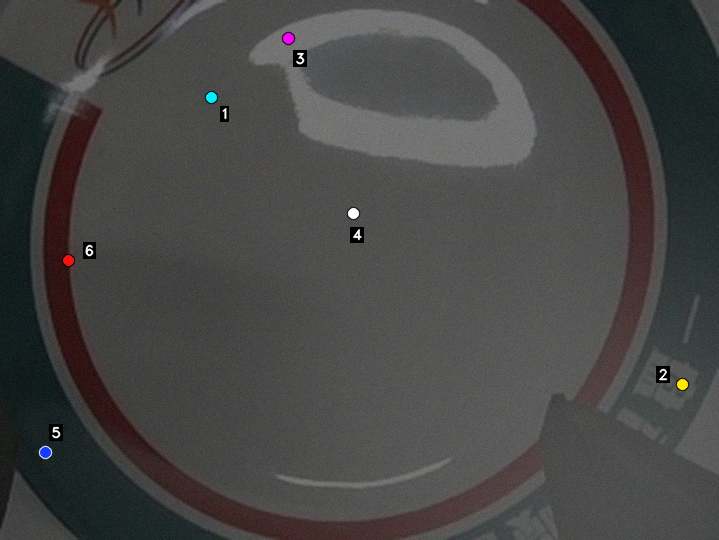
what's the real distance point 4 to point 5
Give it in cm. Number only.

9.6

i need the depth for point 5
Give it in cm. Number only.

21.6

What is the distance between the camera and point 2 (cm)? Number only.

25.0

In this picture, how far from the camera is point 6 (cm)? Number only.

21.8

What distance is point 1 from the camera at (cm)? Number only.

22.0

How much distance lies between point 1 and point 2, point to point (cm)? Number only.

14.6

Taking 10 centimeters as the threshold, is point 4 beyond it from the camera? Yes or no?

yes

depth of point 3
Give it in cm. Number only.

22.1

